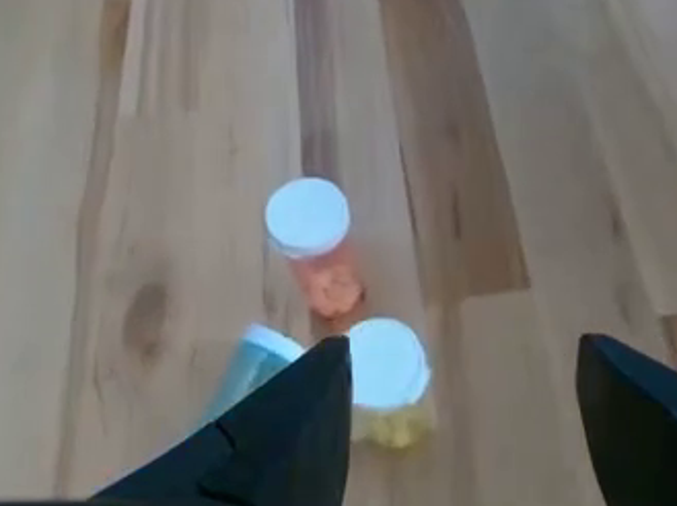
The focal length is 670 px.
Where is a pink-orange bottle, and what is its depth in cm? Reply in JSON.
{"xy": [305, 206], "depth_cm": 21.0}
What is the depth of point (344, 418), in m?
0.093
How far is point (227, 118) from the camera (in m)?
0.311
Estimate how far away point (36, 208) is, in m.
0.289
